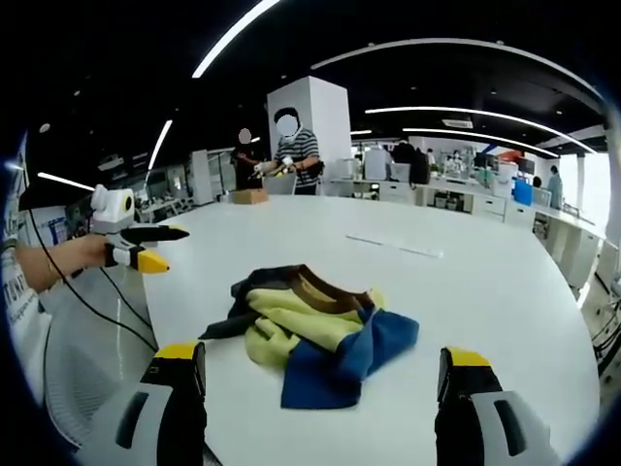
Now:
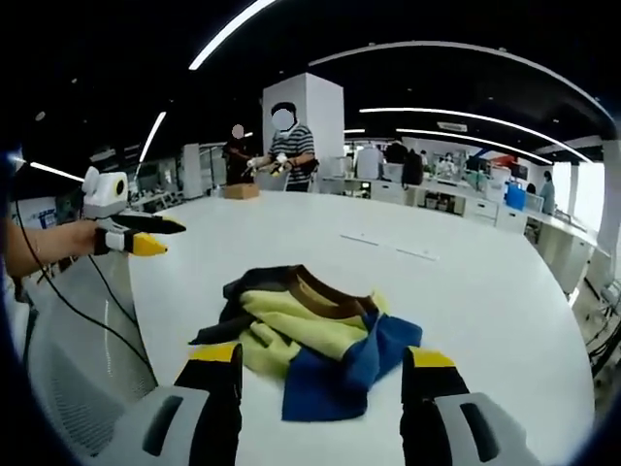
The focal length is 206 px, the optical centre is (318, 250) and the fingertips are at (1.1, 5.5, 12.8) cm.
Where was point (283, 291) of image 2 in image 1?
[286, 289]
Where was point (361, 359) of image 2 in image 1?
[354, 350]
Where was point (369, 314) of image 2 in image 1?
[365, 309]
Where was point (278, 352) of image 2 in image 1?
[279, 345]
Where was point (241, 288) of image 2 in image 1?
[247, 287]
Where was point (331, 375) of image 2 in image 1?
[326, 365]
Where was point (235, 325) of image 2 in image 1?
[242, 321]
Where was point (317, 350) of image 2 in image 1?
[316, 343]
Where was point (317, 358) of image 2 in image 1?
[316, 350]
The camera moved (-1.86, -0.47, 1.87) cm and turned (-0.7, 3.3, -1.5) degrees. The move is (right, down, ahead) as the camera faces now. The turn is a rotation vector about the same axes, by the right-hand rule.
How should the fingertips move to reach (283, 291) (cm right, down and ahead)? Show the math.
Match in image 1: (286, 289)
Lens distortion: small
Corrected for the turn = (286, 289) rotated by (0.7, -3.3, 1.5) degrees = (273, 286)
Disparity in x = 273 − 283 = -10 px
Pixels from centre = 273 − 318 = -45 px
Depth = (focal length × move right − pixels from centre × move ahead) ÷ disparity = (206 × (-1.86) − (-45) × 1.87) ÷ (-10) = (-383.16 − (-84.15)) ÷ (-10) = -299.01 ÷ (-10) = 29.9 cm
Right of the camera ≈ -5.2 cm
Down from the camera ≈ 6.2 cm
From the fingertips = (right, down, depth) − fingertips = (-5.2, 6.2, 29.9) − (1.1, 5.5, 12.8) = (-6.3, 0.7, 17.1) cm
If I closed now, would that point be between the fingertips? no
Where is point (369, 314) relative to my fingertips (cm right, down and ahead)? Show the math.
Match in image 1: (365, 309)
Lens distortion: small
Corrected for the turn = (365, 309) rotated by (0.7, -3.3, 1.5) degrees = (351, 307)
Disparity in x = 351 − 369 = -18 px
Pixels from centre = 351 − 318 = 33 px
Depth = (focal length × move right − pixels from centre × move ahead) ÷ disparity = (206 × (-1.86) − 33 × 1.87) ÷ (-18) = (-383.16 − 61.71) ÷ (-18) = -444.87 ÷ (-18) = 24.7 cm
Right of the camera ≈ 6.4 cm
Down from the camera ≈ 8.1 cm
From the fingertips = (right, down, depth) − fingertips = (6.4, 8.1, 24.7) − (1.1, 5.5, 12.8) = (5.3, 2.6, 11.9) cm
If I closed now, would that point be between the fingertips? no
